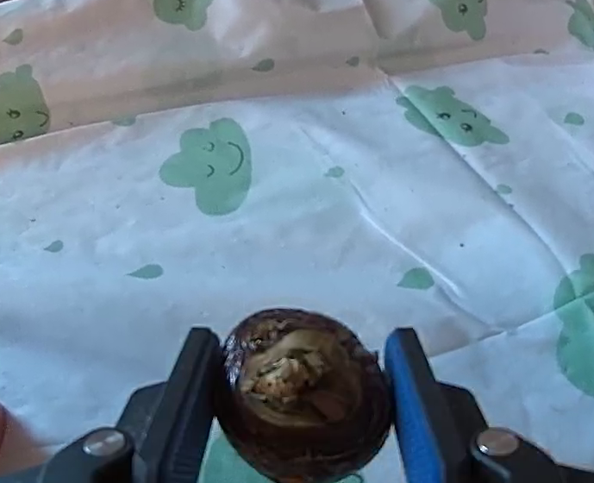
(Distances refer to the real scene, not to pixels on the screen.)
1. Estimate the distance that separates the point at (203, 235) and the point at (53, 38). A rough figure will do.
Roughly 17 centimeters.
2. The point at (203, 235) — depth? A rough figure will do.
Roughly 21 centimeters.
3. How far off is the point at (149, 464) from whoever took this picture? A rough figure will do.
Roughly 8 centimeters.
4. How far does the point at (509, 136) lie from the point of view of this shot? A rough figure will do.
Roughly 25 centimeters.
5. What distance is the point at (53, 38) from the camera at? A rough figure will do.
Roughly 27 centimeters.
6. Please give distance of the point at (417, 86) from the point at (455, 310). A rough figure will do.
Roughly 16 centimeters.
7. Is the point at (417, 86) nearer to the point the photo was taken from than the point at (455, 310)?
Nope.
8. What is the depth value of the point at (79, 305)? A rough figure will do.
Roughly 18 centimeters.
